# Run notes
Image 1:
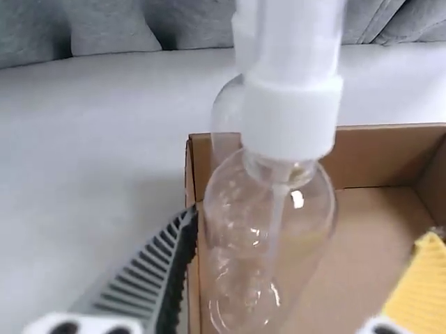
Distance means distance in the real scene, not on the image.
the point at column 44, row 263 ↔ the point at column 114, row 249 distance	4.1 cm.
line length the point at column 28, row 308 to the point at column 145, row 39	28.2 cm.
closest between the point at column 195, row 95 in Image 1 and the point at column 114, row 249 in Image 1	The point at column 114, row 249 in Image 1.
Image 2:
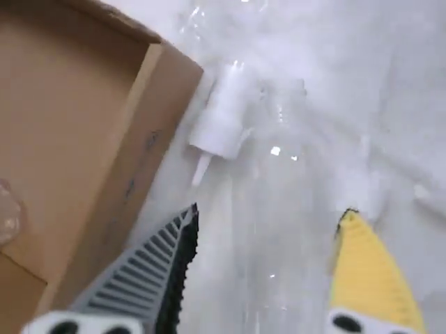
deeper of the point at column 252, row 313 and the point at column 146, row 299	The point at column 252, row 313.
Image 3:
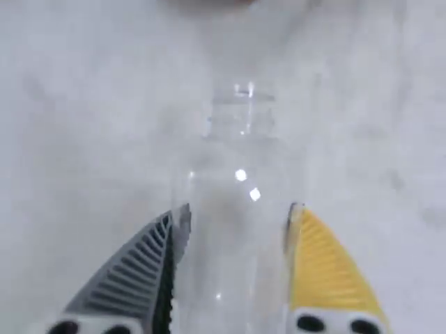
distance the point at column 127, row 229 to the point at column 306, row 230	10.1 cm.
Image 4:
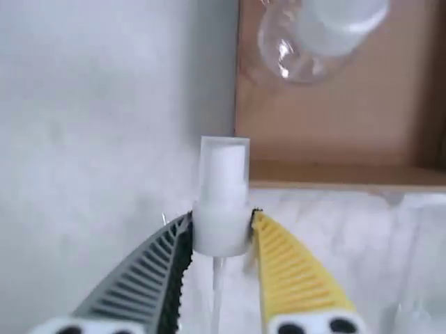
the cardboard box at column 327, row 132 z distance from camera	23.1 cm.
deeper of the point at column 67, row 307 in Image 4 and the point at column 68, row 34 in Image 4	The point at column 67, row 307 in Image 4.
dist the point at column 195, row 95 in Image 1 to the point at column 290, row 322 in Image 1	24.3 cm.
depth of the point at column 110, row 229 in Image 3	18.2 cm.
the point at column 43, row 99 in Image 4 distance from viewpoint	21.8 cm.
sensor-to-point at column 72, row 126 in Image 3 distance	18.1 cm.
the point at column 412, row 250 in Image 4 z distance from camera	25.0 cm.
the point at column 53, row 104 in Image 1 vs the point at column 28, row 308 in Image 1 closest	The point at column 28, row 308 in Image 1.
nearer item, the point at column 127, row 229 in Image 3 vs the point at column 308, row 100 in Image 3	The point at column 308, row 100 in Image 3.
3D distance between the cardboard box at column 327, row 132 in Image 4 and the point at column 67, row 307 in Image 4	24.7 cm.
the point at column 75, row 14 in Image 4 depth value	20.6 cm.
